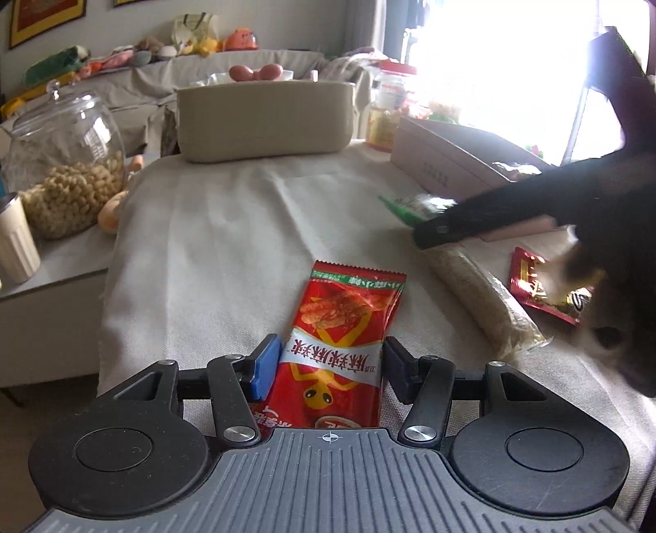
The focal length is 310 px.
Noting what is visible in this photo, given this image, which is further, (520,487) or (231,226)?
(231,226)

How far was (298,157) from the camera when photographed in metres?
0.374

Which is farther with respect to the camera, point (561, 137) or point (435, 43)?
point (435, 43)

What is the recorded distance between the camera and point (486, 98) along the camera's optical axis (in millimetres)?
2547

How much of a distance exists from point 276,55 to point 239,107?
182.5cm

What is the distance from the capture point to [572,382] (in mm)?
145

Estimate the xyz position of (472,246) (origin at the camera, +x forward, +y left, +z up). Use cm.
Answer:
(26.1, -13.5, 2.2)

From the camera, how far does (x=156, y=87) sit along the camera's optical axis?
140.0 cm

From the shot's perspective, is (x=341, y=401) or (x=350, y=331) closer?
(x=341, y=401)

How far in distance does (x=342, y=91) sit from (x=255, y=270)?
0.275 metres

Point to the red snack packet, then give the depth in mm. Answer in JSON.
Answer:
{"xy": [340, 336], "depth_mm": 144}

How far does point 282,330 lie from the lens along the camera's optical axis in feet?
0.558

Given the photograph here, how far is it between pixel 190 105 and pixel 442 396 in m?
0.370

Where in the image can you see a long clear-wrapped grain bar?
[484, 299]

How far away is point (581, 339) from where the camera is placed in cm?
17.5

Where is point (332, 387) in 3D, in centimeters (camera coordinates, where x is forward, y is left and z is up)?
(12.4, -0.2, -5.0)

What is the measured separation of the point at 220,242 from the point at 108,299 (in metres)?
0.097

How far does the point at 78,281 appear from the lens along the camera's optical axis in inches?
13.87

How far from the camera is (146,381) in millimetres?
75
